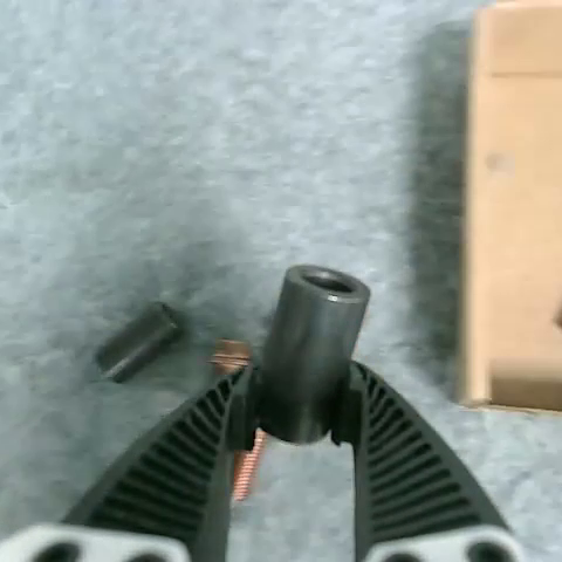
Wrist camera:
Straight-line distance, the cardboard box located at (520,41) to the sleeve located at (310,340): 18.0 cm.
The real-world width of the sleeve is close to 1.9 cm.
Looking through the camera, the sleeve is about 10.9 cm away.
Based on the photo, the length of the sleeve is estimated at 4.0 cm.
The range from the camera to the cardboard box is 22.1 cm.
